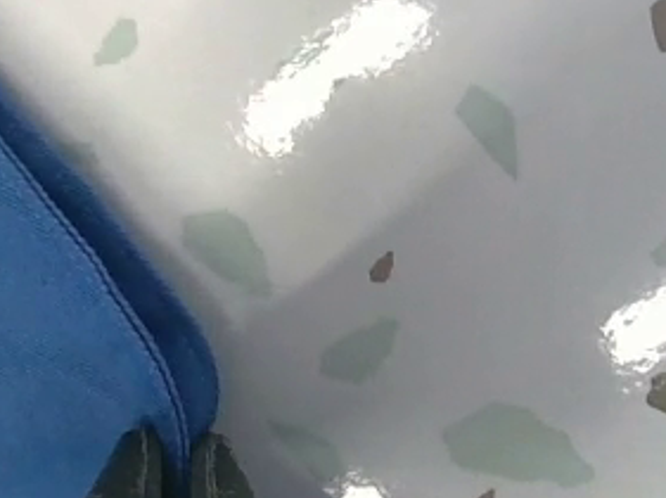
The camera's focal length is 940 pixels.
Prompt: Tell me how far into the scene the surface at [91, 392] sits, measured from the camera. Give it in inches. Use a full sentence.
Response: The distance between the lens and the surface at [91, 392] is 5.9 inches.

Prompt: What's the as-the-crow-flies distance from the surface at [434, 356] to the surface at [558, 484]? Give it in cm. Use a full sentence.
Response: A straight line from the surface at [434, 356] to the surface at [558, 484] would be 2.8 centimeters long.

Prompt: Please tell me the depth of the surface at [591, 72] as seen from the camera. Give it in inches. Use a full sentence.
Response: The surface at [591, 72] is at a depth of 5.3 inches.

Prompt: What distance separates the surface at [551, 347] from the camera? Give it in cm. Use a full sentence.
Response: In camera coordinates, the surface at [551, 347] has a depth of 14.4 centimeters.

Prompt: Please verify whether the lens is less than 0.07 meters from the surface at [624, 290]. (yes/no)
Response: no

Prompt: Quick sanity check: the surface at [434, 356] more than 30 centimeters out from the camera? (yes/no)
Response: no

